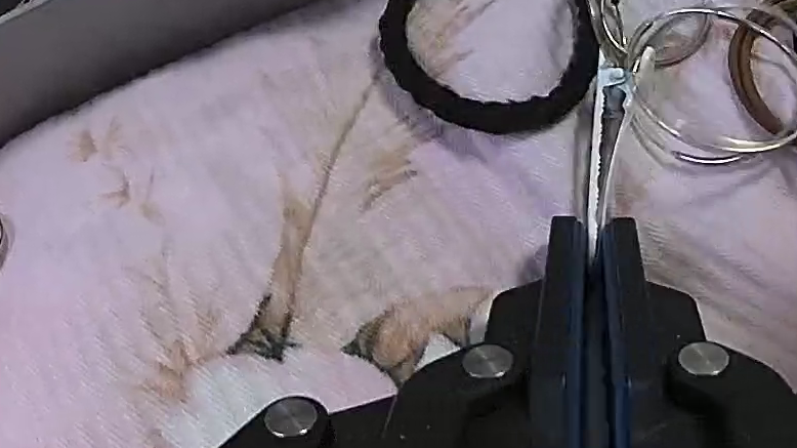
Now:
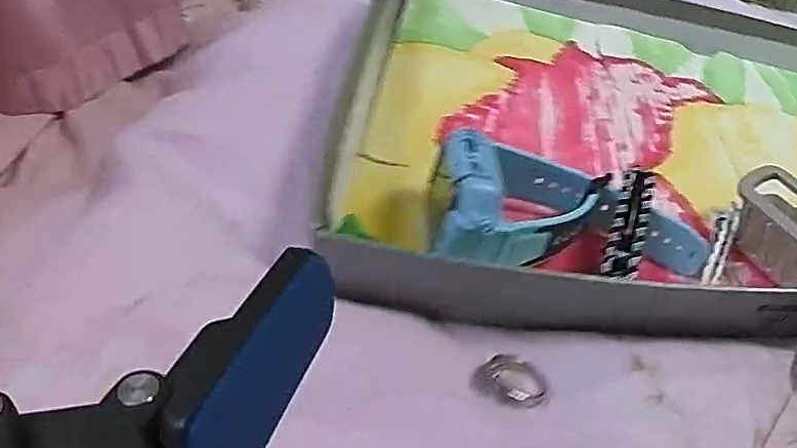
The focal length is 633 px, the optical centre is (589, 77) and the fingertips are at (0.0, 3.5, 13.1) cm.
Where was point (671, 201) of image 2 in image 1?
out of view
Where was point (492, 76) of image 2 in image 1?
out of view
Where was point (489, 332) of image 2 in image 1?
out of view
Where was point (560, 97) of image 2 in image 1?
out of view
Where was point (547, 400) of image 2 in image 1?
[2, 262]
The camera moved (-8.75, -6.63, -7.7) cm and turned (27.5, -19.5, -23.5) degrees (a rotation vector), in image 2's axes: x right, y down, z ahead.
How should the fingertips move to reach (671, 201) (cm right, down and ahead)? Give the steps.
In image 1: out of view, so can't triangulate
Depth ≈ 28.9 cm
Right of the camera = (x − centre x) × depth ÷ focal length = (671 − 589) × 28.9 ÷ 633 = 3.7 cm
Down from the camera = (y − centre y) × depth ÷ focal length = (201 − 77) × 28.9 ÷ 633 = 5.7 cm
Offset = (right, down, depth) − fingertips = (3.7, 5.7, 28.9) − (0.0, 3.5, 13.1) = (3.7, 2.2, 15.8) cm
Between the fingers? no
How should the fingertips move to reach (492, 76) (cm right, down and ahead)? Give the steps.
In image 1: out of view, so can't triangulate
Depth ≈ 33.5 cm
Right of the camera = (x − centre x) × depth ÷ focal length = (492 − 589) × 33.5 ÷ 633 = -5.1 cm
Down from the camera = (y − centre y) × depth ÷ focal length = (76 − 77) × 33.5 ÷ 633 = -0.1 cm
Offset = (right, down, depth) − fingertips = (-5.1, -0.1, 33.5) − (0.0, 3.5, 13.1) = (-5.1, -3.6, 20.4) cm
Between the fingers? no
